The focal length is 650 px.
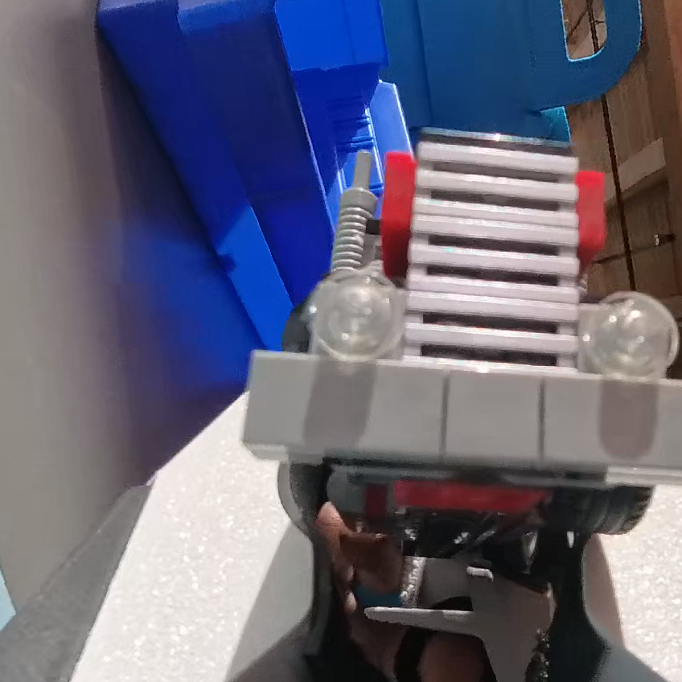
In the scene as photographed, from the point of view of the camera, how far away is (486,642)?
14.4cm

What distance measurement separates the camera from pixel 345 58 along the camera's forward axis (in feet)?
1.671

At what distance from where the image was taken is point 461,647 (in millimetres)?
182

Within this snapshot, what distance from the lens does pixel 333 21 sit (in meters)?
0.490

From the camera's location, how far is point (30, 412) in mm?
124

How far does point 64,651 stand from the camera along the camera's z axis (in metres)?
0.072

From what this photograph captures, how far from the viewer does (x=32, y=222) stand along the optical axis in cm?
14.4

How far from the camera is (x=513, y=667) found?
5.80 inches

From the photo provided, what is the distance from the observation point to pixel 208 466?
3.88 inches

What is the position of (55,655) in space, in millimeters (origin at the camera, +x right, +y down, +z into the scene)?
(-29, 34, 72)
